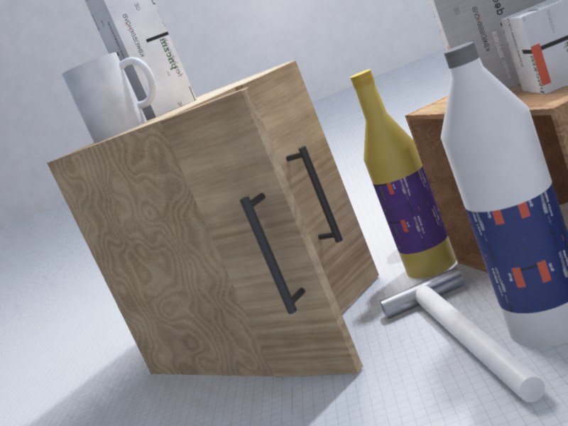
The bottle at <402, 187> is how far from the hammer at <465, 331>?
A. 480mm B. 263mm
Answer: B
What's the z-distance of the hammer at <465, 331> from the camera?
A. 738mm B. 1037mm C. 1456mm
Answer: A
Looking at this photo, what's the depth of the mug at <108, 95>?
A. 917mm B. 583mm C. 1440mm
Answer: A
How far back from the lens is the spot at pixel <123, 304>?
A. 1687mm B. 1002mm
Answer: B
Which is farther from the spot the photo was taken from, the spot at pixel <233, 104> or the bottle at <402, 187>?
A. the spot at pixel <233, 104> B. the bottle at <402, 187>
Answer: B
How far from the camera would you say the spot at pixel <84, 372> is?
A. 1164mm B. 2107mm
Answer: A
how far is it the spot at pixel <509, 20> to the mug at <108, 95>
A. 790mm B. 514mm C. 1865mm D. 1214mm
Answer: B
